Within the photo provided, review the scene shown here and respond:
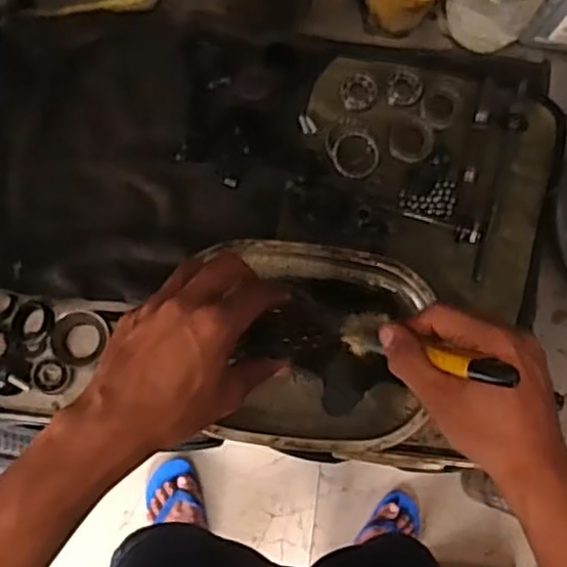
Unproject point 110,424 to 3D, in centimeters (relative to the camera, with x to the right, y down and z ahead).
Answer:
(-9.5, 7.9, 39.2)

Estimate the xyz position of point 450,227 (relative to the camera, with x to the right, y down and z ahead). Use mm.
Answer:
(141, -46, 581)

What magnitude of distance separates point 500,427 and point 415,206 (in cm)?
23.4

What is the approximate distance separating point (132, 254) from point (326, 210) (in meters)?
0.160

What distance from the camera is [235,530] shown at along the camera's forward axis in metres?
1.342

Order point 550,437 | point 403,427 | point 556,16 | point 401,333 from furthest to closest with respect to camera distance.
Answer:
point 556,16, point 403,427, point 401,333, point 550,437

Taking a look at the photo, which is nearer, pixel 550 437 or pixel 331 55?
pixel 550 437

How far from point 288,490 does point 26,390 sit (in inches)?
35.10

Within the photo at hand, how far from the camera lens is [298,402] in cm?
53.6

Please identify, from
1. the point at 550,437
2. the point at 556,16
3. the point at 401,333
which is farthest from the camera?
the point at 556,16

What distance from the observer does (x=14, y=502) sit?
37.4 cm

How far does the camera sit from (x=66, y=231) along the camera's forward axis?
57.7 centimetres

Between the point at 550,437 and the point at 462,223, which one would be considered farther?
the point at 462,223

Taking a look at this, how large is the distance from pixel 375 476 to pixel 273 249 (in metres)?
0.920

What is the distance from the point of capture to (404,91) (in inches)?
23.41

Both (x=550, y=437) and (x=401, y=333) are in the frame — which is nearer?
(x=550, y=437)

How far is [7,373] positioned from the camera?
21.25 inches

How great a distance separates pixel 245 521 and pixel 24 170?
3.117 ft

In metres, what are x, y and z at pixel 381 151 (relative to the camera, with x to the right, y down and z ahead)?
(0.084, -0.110, 0.594)

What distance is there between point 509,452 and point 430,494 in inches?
39.80

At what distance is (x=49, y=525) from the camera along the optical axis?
0.378 metres

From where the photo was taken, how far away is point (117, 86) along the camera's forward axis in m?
0.589

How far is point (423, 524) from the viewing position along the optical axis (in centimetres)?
134.0
